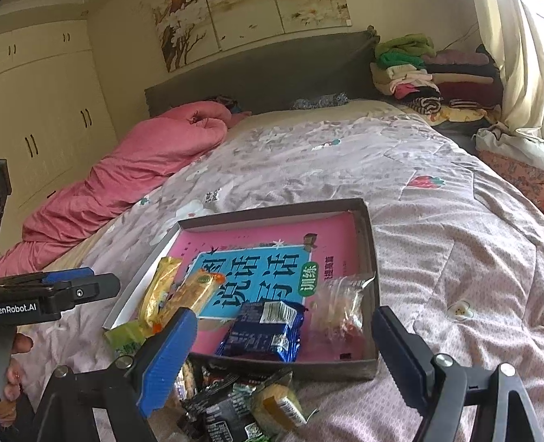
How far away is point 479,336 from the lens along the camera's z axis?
0.142 metres

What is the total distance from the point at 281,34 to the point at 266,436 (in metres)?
2.455

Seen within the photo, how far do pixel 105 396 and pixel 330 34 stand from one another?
2.334m

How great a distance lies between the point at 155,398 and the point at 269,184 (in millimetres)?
497

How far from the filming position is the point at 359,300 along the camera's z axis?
0.594ft

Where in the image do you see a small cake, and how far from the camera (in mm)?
(276, 404), 136 mm

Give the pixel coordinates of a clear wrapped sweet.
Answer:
[339,303]

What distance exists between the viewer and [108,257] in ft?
1.401

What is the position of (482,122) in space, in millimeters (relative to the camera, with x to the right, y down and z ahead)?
(1320, -676, 1068)

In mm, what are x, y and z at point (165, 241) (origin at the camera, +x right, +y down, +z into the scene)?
(-173, 31, 376)

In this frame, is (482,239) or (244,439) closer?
(244,439)

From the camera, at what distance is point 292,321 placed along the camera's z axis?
0.645ft

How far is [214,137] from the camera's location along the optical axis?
1032mm

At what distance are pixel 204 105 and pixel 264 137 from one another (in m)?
0.576

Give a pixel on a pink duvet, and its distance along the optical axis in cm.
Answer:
[134, 177], 74.5 cm

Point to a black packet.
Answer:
[228,417]

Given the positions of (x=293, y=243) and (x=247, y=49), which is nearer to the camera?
(x=293, y=243)

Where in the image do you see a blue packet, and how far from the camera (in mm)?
[264, 329], 193 mm

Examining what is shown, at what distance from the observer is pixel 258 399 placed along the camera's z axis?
144 mm

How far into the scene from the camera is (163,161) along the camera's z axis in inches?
31.98

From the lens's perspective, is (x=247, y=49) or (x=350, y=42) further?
(x=247, y=49)

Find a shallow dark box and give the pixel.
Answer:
(272, 211)

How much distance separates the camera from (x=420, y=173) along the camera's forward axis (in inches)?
16.45
